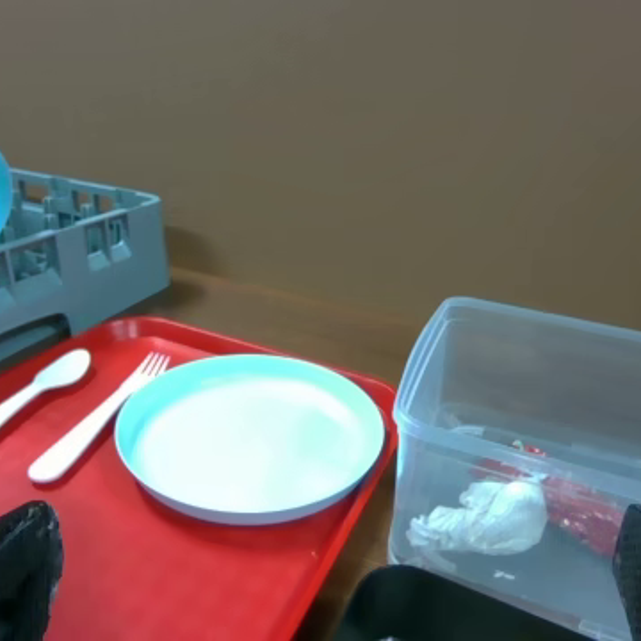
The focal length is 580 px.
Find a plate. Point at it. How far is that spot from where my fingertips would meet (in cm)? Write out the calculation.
Where the fingertips would meet: at (337, 530), depth ≈ 9.5 cm
Plate: at (250, 430), depth ≈ 41.9 cm
Ahead = object depth - fingertip depth = 41.9 - 9.5 = 32.4 cm
Right of the fingertips ≈ -6.4 cm
Down from the fingertips ≈ 4.6 cm
Straight-line distance = √(ahead² + right² + down²) = √(32.4² + (-6.4)² + 4.6²) = 33.3 cm
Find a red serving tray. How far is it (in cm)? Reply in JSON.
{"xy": [171, 577], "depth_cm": 30.1}
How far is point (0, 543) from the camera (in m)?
0.08
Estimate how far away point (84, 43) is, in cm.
64.7
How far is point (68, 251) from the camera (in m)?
0.51
